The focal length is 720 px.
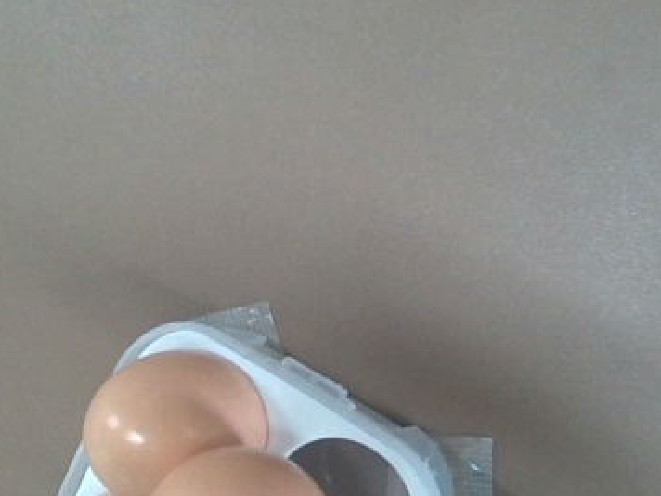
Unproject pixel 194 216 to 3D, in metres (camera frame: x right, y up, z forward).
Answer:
(-0.045, 0.010, 0.235)

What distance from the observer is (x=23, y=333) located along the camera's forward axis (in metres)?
0.252

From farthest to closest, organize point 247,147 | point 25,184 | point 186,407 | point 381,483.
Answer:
point 25,184 → point 247,147 → point 381,483 → point 186,407

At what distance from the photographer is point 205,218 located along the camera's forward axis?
0.768 ft

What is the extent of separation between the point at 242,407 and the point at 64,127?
0.135m

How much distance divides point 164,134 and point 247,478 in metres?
0.135

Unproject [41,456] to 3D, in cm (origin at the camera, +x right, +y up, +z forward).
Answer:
(-10.4, -7.4, 24.6)

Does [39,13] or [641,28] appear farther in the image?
[39,13]

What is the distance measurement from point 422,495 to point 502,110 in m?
0.109

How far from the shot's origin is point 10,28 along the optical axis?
0.864 ft

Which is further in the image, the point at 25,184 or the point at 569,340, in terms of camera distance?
the point at 25,184

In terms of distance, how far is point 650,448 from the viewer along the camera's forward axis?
0.626 feet

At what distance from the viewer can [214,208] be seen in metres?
0.233

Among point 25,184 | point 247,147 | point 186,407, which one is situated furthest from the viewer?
point 25,184

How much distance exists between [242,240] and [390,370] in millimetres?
63

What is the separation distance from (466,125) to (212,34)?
88 mm

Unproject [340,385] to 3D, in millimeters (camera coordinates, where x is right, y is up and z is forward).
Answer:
(3, -41, 213)

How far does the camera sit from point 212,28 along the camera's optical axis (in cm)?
23.9

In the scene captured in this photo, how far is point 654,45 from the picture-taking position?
0.657 ft

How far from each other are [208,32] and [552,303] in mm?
137

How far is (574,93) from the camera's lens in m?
0.205

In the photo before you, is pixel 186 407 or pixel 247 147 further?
pixel 247 147

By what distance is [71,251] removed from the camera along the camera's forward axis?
0.814 feet
